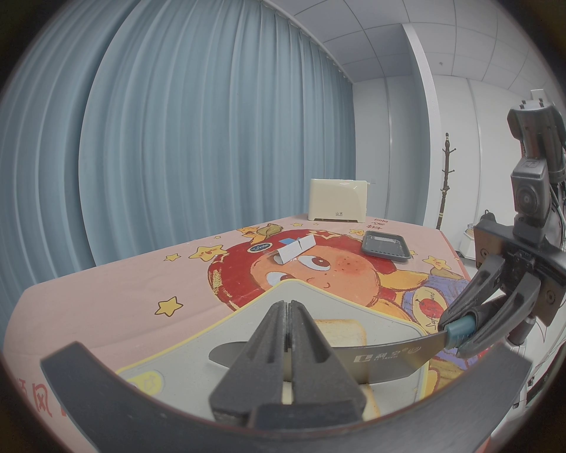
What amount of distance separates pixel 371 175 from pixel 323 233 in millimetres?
2675

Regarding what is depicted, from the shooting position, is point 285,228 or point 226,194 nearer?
point 285,228

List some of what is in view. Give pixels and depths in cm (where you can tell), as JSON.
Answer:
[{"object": "steel kitchen knife", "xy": [383, 359]}, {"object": "dark rectangular tray", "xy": [387, 245], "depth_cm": 32.5}]

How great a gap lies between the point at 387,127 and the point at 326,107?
1.338m

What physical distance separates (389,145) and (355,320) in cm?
301.2

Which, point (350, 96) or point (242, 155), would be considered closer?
point (242, 155)

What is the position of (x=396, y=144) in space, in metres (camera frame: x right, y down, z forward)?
(1.926, -1.356, 2.021)

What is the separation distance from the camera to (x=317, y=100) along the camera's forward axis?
4.735ft

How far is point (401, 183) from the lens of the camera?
215.3 centimetres

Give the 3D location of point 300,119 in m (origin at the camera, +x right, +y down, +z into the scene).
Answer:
(0.172, -1.008, 1.287)

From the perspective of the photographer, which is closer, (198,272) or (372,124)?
(198,272)

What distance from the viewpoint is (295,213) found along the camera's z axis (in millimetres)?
1435

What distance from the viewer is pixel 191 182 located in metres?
0.766

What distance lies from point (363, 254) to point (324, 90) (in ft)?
7.071

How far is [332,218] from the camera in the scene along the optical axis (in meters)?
0.562

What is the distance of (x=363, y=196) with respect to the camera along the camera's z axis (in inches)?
20.79

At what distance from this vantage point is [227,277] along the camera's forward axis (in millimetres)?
230

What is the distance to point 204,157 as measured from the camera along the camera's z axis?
769mm
